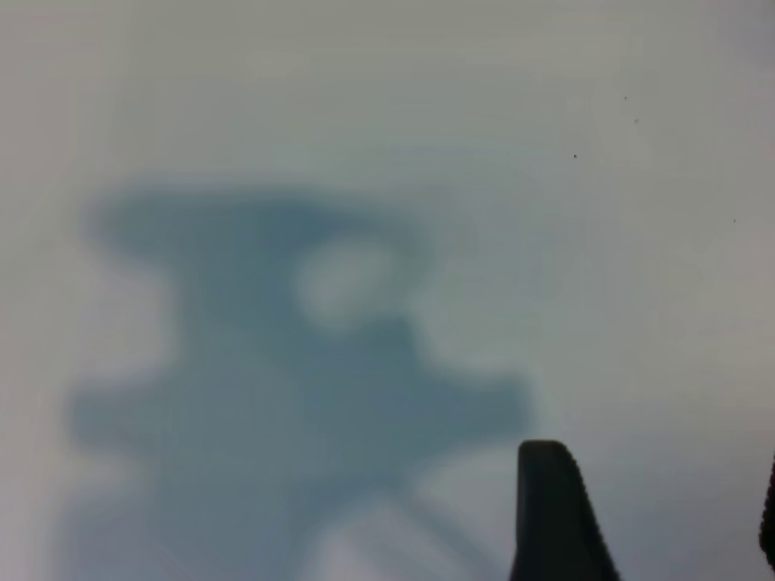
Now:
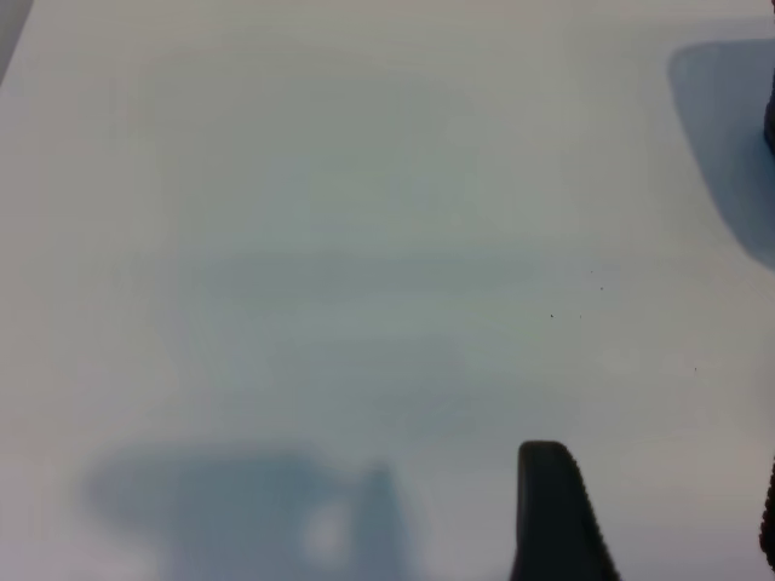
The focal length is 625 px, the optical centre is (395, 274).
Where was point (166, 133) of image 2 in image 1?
out of view
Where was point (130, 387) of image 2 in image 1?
[100, 289]
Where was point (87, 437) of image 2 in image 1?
[59, 345]
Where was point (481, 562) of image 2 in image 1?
[490, 480]
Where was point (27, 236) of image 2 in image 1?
out of view
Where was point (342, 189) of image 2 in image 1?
[335, 37]
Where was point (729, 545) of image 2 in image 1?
[754, 464]
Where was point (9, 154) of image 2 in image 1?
out of view
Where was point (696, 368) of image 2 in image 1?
[744, 270]
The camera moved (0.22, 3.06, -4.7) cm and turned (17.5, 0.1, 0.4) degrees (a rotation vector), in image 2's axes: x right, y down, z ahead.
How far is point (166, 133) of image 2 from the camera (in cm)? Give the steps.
Same point in image 1: out of view, so can't triangulate
Estimated depth ≈ 36.3 cm
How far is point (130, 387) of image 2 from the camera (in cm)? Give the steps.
Same point in image 1: (100, 289)
Lens distortion: small
Without the rotation = (100, 289) rotated by (-17.5, -0.1, -0.4) degrees = (83, 490)
Shift in y = 490 − 387 = 103 px
Pixels from centre = 490 − 274 = 216 px
Depth = (focal length × move down − pixels from centre × move ahead) ÷ shift = (625 × 3.06 − 216 × (-4.7)) ÷ 103 = (1912.5 − (-1015.2)) ÷ 103 = 2927.7 ÷ 103 = 28.4 cm
